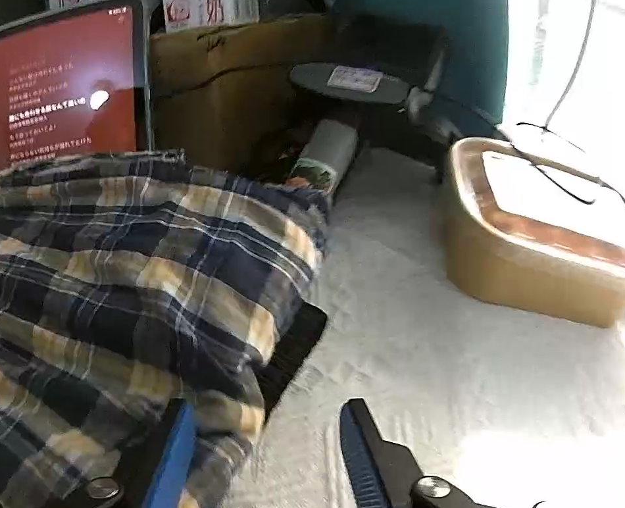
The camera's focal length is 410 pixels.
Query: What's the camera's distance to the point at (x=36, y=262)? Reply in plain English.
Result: Around 15.0 cm.
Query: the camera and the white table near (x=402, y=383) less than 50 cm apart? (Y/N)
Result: Y
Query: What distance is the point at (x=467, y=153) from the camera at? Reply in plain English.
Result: The point at (x=467, y=153) sits about 25.6 cm away.
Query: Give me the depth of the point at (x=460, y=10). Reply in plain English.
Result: Close to 24.9 cm.
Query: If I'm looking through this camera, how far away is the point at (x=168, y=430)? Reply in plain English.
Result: Its depth is about 8.9 cm.
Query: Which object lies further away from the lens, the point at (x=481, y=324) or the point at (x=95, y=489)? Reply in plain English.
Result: The point at (x=481, y=324) is further away.
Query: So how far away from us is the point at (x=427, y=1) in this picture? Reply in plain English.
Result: It's 25.8 cm away.
